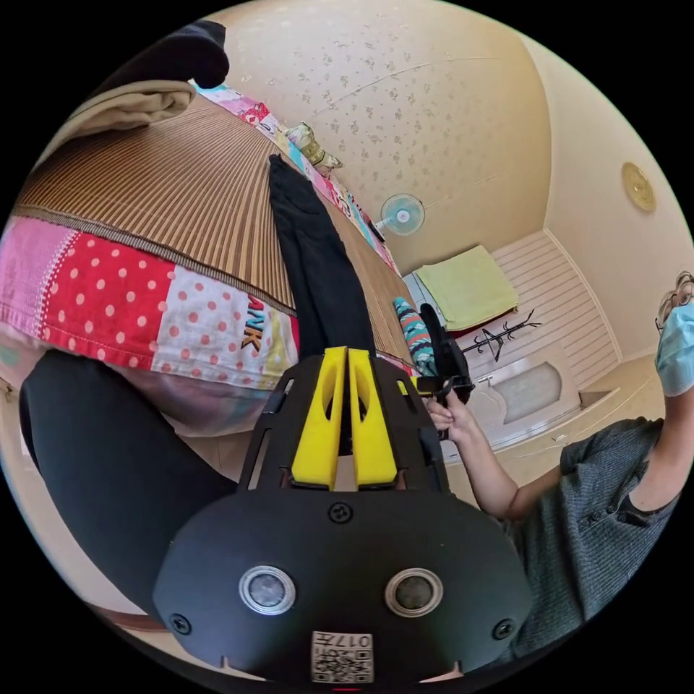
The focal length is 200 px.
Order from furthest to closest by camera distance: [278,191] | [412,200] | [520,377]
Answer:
1. [520,377]
2. [412,200]
3. [278,191]

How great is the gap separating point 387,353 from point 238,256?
0.442 m

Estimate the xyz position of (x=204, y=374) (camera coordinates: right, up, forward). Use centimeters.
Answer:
(-14.7, -2.1, 17.7)

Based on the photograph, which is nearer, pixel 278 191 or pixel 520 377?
pixel 278 191

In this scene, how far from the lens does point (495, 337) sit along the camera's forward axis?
209.5cm

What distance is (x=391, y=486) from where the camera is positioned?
0.059 metres

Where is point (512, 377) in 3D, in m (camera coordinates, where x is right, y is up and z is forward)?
(2.036, -0.283, 2.068)

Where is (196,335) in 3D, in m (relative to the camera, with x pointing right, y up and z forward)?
(-0.144, 0.017, 0.160)

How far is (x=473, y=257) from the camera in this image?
6.887 feet

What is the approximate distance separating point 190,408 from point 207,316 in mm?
123

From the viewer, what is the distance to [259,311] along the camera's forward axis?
22.8 cm

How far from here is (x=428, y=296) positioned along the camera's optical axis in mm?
2235

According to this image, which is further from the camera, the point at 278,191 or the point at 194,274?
the point at 278,191

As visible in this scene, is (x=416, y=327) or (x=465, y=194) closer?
(x=416, y=327)

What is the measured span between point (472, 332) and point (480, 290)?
52.8cm

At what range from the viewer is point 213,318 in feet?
0.572

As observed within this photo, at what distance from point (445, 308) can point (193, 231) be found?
237.5 centimetres

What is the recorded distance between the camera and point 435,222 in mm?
1788

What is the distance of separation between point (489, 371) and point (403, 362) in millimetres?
2193

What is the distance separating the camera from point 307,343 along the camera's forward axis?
0.291 meters

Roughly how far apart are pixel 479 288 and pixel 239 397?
2599mm

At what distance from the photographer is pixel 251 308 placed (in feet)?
0.716

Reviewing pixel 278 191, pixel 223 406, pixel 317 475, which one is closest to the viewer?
pixel 317 475
